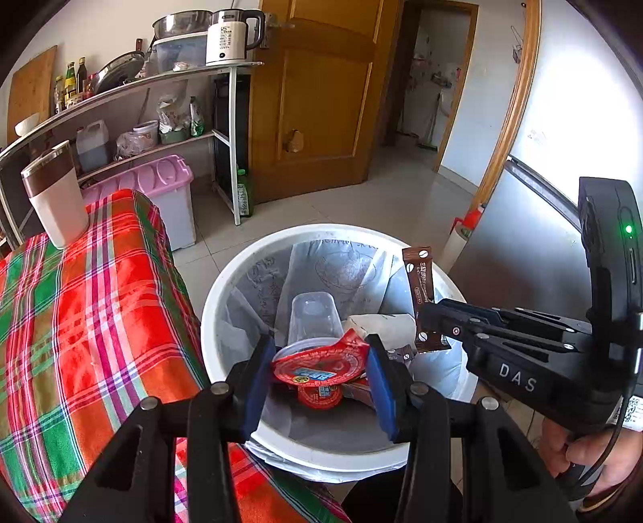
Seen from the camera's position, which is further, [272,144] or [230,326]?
[272,144]

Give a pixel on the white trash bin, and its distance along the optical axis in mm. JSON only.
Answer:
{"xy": [225, 298], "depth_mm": 201}

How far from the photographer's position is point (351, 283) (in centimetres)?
30.6

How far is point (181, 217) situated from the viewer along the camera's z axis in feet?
2.706

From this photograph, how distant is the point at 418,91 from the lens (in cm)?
227.0

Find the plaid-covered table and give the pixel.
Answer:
(93,306)

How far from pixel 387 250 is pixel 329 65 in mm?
1131

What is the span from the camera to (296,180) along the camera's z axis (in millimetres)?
1253

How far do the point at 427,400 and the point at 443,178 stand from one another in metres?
2.537

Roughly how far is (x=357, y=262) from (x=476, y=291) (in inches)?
20.92

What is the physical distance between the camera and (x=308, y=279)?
11.71 inches

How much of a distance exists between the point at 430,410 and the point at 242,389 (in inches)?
2.39

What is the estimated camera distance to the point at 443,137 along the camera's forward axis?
1.875 metres

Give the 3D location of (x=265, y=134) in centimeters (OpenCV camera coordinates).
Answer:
(-24.0, -65.3, 99.0)

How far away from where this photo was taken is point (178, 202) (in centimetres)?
77.0

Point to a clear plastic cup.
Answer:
(314, 318)

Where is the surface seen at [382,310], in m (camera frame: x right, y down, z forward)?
(0.085, 0.044, 0.317)

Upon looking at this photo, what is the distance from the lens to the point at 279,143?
41.58 inches

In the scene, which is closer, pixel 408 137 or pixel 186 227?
pixel 186 227

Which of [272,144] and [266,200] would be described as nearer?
[272,144]
